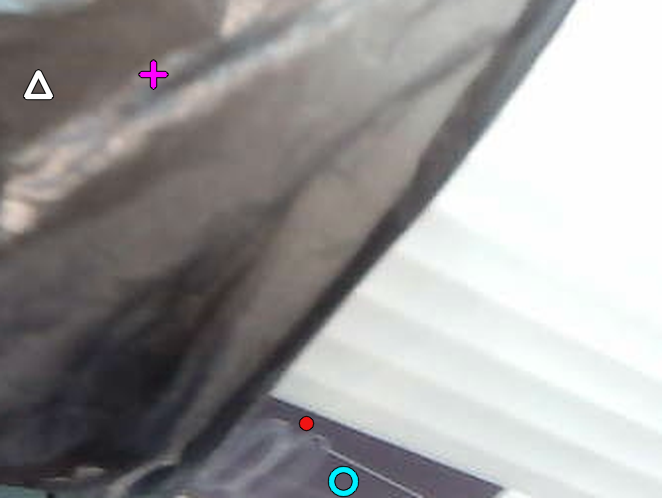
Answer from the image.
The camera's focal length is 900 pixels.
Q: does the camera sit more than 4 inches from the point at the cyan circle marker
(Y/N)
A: Y
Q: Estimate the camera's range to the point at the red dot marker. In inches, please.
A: 6.4
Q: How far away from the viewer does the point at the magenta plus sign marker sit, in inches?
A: 3.5
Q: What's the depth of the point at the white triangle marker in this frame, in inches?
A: 3.5
